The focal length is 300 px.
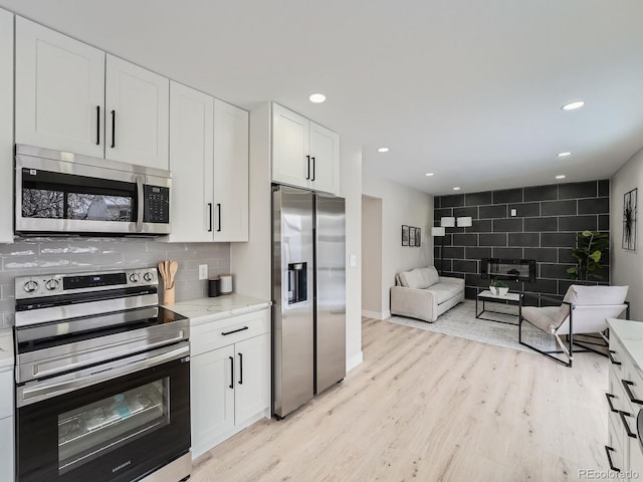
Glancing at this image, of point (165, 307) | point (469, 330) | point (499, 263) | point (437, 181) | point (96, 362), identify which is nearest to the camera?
point (96, 362)

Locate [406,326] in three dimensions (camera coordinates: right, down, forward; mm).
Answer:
(1372, 1388, 4781)

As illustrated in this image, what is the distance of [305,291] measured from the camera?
2.50 meters

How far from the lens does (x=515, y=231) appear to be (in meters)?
6.21

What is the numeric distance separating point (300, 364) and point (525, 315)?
3.30m

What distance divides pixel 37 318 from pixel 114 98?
4.30ft

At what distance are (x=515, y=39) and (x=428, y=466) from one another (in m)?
2.54

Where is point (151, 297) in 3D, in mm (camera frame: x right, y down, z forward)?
(-1172, 391, 2037)

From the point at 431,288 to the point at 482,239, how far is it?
1922mm

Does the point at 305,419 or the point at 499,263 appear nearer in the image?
the point at 305,419

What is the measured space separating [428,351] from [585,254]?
3.66 meters

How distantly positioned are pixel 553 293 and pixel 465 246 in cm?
183

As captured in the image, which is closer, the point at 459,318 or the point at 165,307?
the point at 165,307

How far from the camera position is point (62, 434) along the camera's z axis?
1.41 meters

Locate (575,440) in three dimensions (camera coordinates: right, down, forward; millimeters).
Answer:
(1796, 1412, 2096)

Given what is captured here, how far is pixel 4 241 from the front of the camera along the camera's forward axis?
144 centimetres

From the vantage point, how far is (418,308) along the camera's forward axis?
5023 millimetres

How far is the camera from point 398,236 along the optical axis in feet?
18.7

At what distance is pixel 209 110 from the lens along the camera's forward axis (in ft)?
7.41

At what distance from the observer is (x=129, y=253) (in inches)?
82.2

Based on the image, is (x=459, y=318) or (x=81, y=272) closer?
(x=81, y=272)

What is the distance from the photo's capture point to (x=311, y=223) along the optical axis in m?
2.52

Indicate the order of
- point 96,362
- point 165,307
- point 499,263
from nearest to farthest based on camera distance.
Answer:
point 96,362 → point 165,307 → point 499,263
